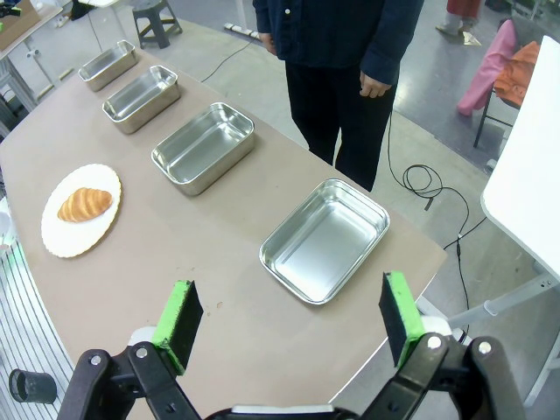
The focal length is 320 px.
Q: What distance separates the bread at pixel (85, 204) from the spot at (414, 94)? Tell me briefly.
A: My estimate is 206.0 centimetres.
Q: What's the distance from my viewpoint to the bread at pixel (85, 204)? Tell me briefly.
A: The depth is 56.1 centimetres.
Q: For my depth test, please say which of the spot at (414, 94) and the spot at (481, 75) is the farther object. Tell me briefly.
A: The spot at (414, 94) is farther.
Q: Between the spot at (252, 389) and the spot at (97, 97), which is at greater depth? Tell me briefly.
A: The farther one is the spot at (97, 97).
